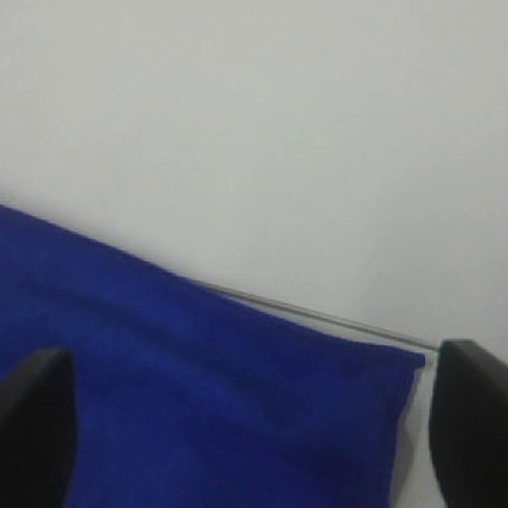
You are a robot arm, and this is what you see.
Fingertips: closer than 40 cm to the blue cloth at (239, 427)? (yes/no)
Yes.
